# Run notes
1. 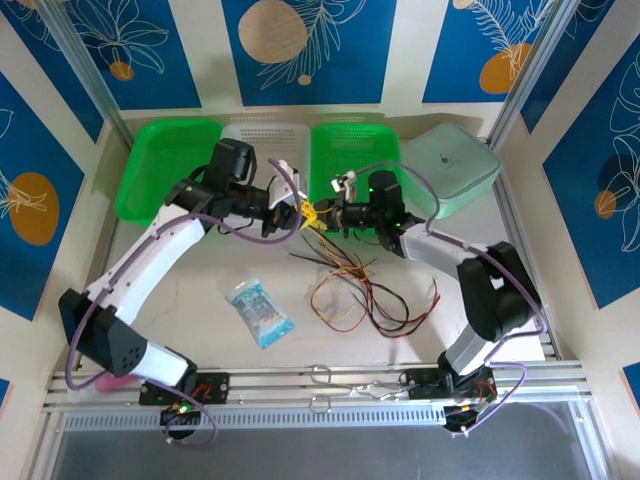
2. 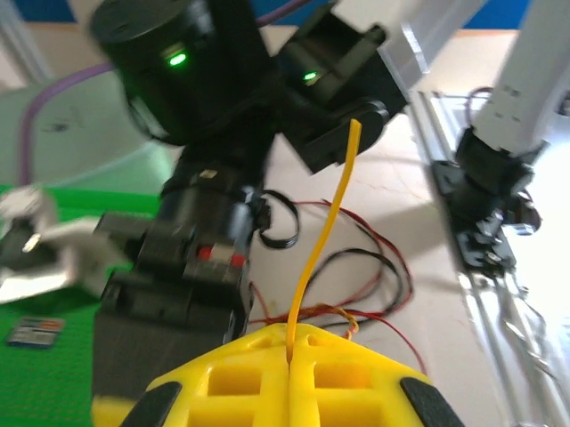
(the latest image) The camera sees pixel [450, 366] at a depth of 14.8 inches.
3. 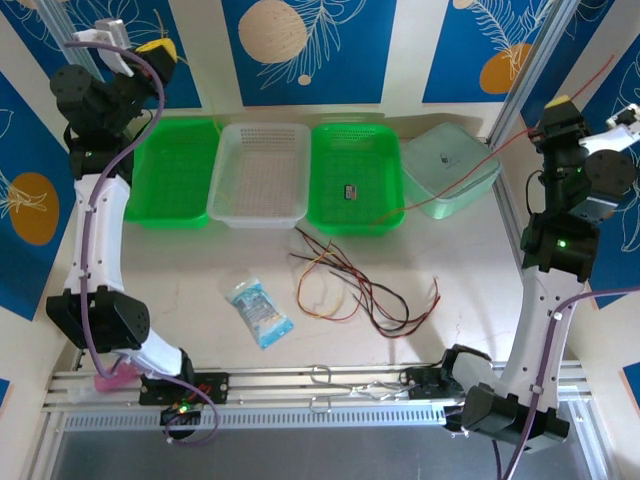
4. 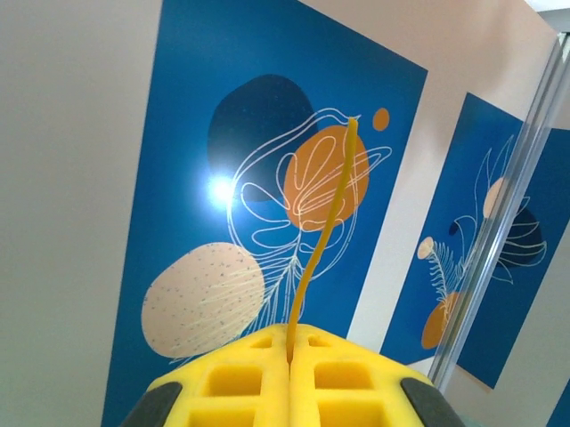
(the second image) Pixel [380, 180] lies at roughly 21.7 inches from the camera.
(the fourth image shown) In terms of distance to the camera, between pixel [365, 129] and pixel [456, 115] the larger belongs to pixel [456, 115].
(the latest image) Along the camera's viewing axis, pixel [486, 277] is 33.5 inches out.
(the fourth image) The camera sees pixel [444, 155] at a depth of 25.8 inches.
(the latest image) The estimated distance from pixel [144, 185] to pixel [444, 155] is 21.2 inches.
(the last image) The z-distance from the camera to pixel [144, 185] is 14.6 inches.
